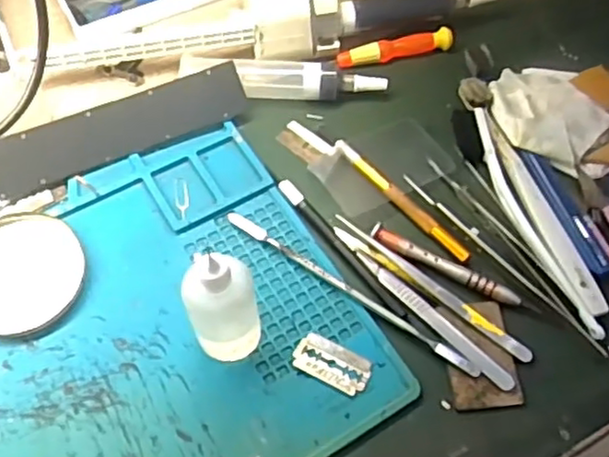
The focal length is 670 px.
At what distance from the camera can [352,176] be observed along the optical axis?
0.433 metres

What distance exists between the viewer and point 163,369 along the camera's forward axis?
36.7 centimetres

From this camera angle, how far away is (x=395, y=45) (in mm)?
488

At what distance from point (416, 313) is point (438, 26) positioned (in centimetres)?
22.9

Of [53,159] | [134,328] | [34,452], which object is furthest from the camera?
[53,159]

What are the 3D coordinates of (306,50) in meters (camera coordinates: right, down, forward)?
(0.001, -0.127, 0.477)

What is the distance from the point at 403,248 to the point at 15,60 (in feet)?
1.000

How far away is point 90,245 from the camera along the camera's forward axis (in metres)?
0.403

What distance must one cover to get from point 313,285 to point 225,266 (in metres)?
0.092

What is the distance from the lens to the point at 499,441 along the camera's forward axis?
13.46 inches

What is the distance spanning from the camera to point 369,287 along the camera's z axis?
392 millimetres

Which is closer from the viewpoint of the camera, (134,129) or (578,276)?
(578,276)

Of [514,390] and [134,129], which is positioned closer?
[514,390]

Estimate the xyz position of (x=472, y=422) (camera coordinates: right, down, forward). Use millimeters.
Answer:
(88, 102, 349)

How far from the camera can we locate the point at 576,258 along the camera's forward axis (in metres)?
0.395

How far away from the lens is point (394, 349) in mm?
369

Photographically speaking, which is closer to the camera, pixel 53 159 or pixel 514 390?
pixel 514 390

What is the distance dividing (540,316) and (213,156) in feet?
0.742

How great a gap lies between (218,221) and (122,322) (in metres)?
0.083

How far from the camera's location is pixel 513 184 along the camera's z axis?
0.426m

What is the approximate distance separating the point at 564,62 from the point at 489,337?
9.59 inches

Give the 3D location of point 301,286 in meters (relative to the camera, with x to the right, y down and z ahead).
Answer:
(-0.002, 0.034, 0.394)

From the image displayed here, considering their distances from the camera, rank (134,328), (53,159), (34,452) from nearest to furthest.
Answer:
(34,452)
(134,328)
(53,159)
